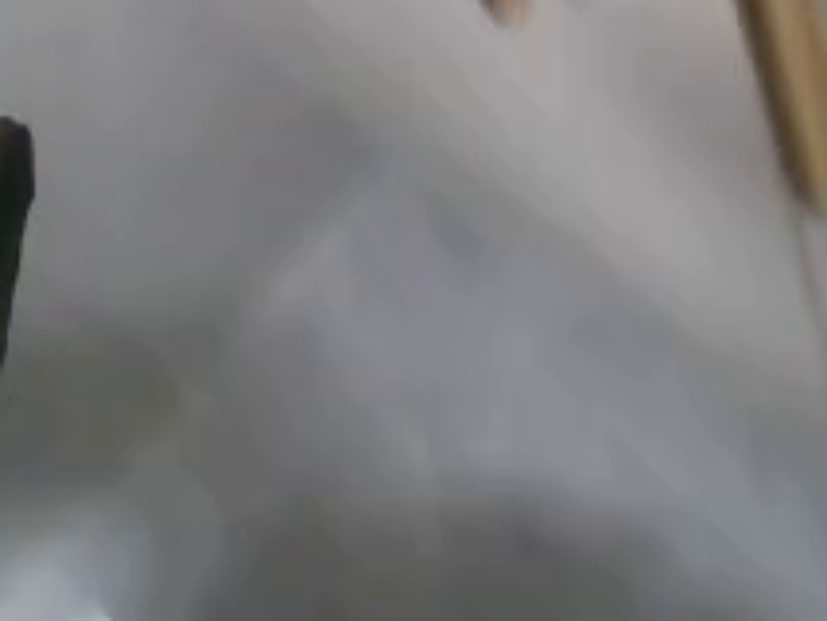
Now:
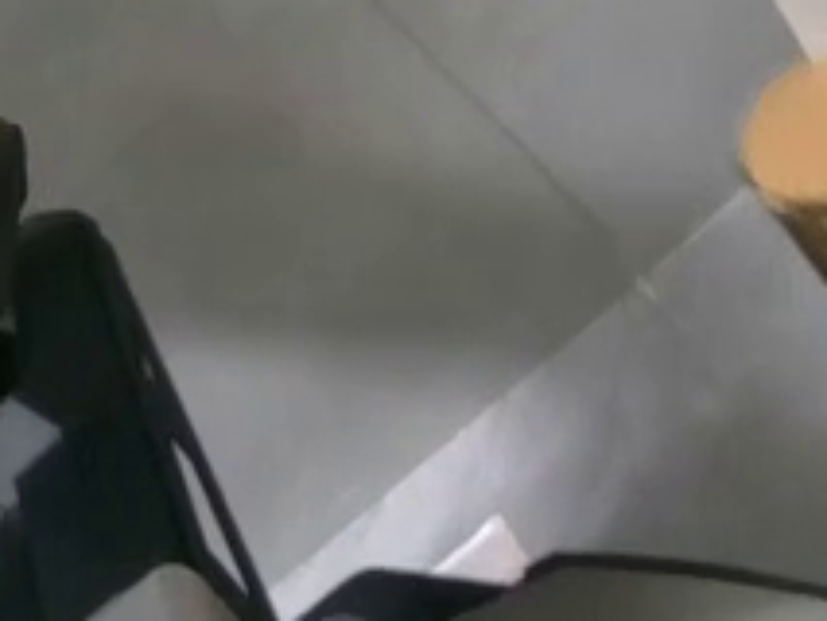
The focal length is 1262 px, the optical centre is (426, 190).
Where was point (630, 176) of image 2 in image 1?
[158, 294]
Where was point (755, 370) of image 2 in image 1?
[305, 462]
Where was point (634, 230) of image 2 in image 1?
[172, 344]
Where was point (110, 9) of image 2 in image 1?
out of view
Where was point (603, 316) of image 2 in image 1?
[156, 431]
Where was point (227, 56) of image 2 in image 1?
out of view
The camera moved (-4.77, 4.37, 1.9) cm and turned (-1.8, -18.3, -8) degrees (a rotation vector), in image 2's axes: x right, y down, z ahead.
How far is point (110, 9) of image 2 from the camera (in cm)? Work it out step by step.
Match in image 1: out of view, so can't triangulate
Depth by eye ≈ 62.9 cm
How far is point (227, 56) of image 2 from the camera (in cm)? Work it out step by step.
Match in image 1: out of view, so can't triangulate
Depth by eye ≈ 66.6 cm
